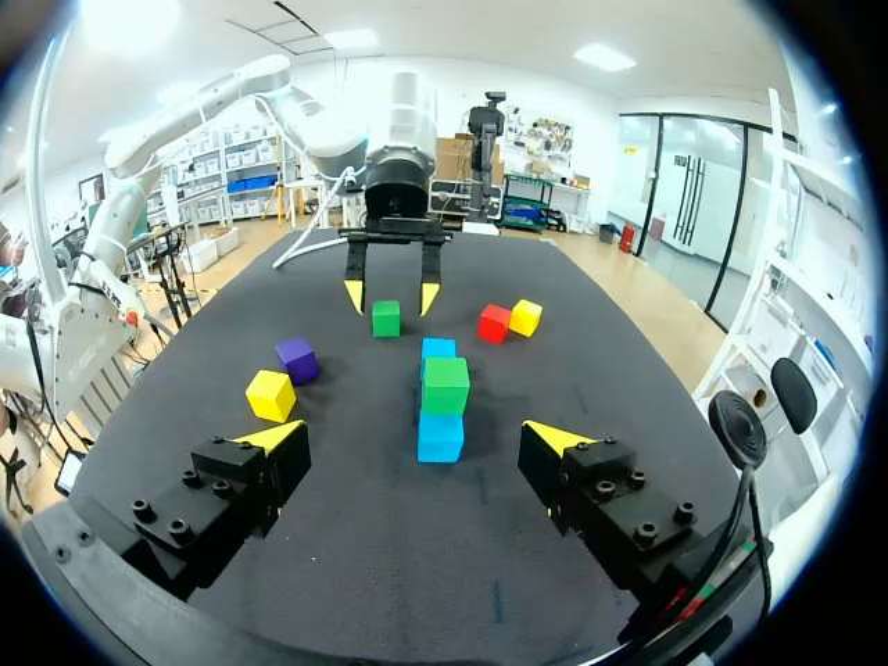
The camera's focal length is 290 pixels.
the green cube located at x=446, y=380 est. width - 0.031 m.
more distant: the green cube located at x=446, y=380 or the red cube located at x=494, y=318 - The red cube.
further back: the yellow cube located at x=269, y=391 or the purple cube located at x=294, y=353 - The purple cube.
